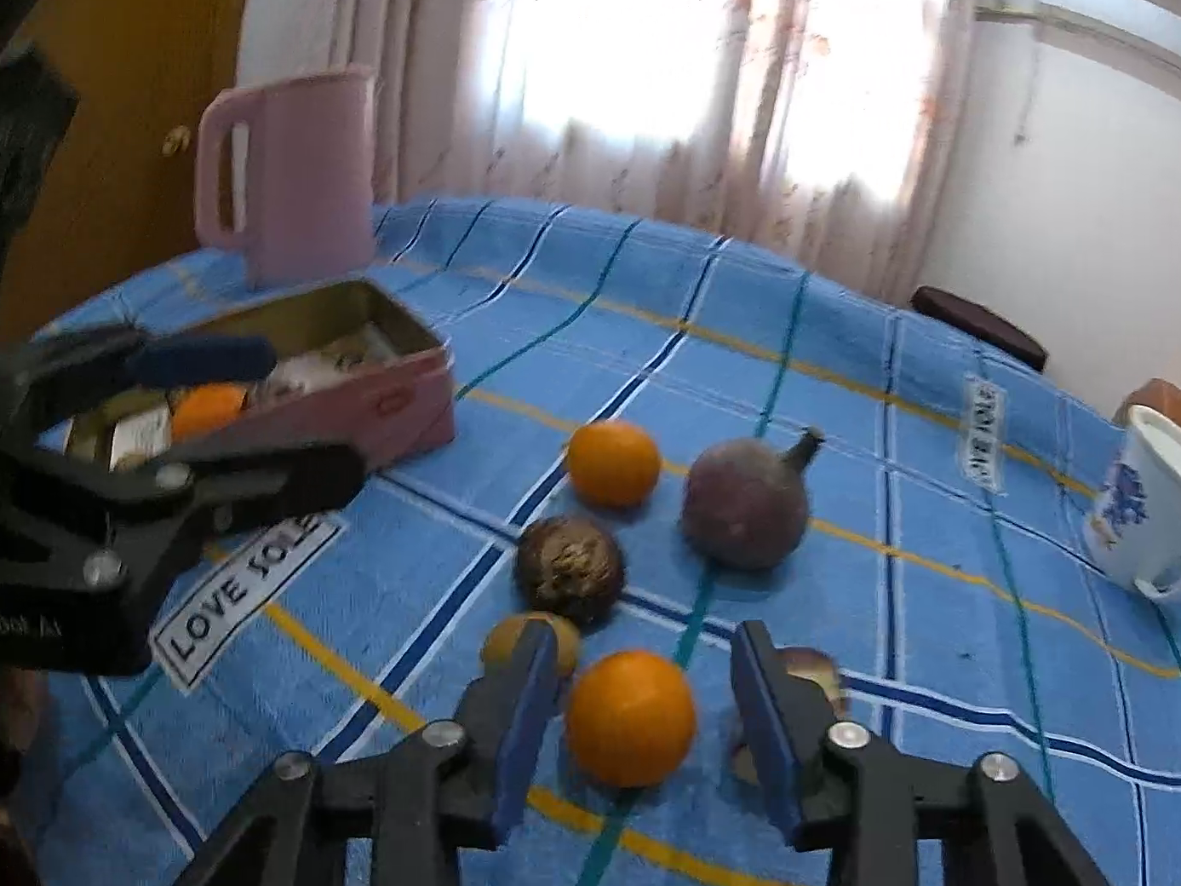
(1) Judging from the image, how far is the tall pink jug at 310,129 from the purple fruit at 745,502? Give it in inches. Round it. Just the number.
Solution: 19
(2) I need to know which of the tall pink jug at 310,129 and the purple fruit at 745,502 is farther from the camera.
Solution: tall pink jug
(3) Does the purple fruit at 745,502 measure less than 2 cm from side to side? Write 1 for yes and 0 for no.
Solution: 0
